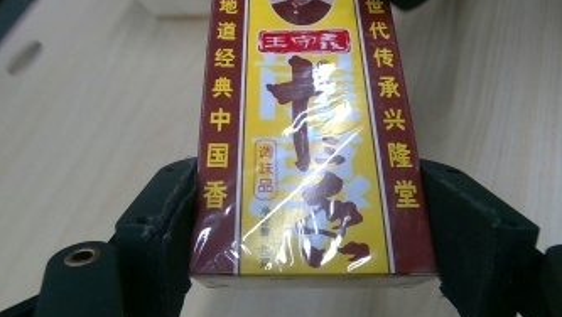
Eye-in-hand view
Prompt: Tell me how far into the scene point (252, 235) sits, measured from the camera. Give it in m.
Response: approx. 0.078 m

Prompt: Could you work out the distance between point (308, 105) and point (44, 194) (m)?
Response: approx. 0.265 m

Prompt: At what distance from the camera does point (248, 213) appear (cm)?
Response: approx. 8.0 cm

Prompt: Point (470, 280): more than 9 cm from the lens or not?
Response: nope

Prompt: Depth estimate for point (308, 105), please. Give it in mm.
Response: approx. 91 mm

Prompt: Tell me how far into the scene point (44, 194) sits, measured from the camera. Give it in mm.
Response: approx. 275 mm

